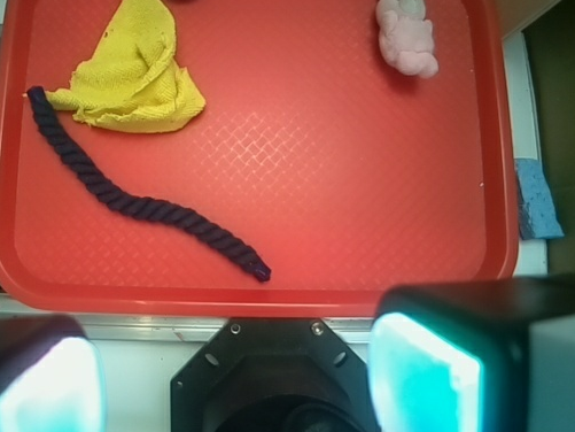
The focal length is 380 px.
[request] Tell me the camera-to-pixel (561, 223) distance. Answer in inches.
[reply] 12.4 inches
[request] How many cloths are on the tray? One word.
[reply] One
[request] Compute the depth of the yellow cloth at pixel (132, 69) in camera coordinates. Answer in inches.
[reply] 10.5 inches
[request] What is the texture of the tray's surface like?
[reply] It has a fine embossed pattern of short crossing lines.
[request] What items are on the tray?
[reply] Yellow cloth, dark rope, pale pink object, and a dark object at the top edge
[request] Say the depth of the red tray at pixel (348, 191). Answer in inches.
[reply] 11.8 inches
